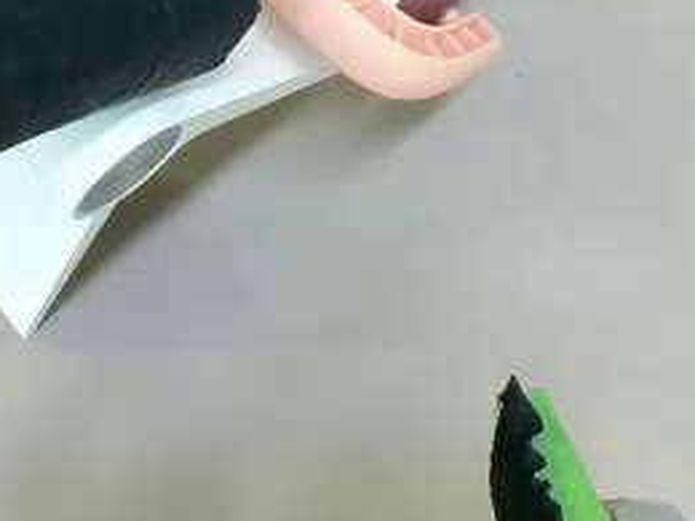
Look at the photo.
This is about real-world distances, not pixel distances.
[INFO] point-to-point distance point <554, 479>–point <54, 57>: 8.2 cm
[INFO] z offset point <335, 215> from point <549, 498>: 12.6 cm
[INFO] distance from camera to point <212, 508>: 23.9 cm
[INFO] nearer to lens (point <415, 348> / point <54, 57>): point <54, 57>
